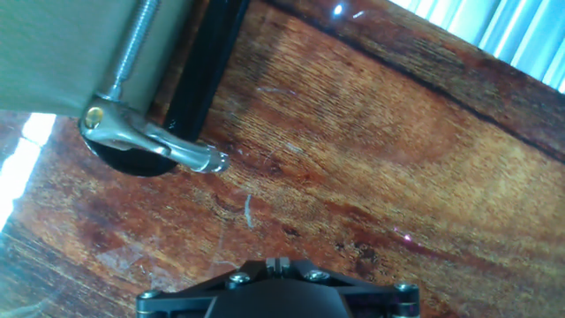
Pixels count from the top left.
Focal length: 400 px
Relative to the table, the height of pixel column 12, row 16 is 23.2 cm.
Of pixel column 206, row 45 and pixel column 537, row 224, pixel column 206, row 45 is higher.
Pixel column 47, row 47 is 19.6 cm above the table.
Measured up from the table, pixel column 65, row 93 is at 16.0 cm.
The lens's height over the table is 43.4 cm.
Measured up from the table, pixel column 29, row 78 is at 20.0 cm.
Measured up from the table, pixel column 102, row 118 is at 19.0 cm.
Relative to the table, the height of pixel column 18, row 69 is 21.2 cm.
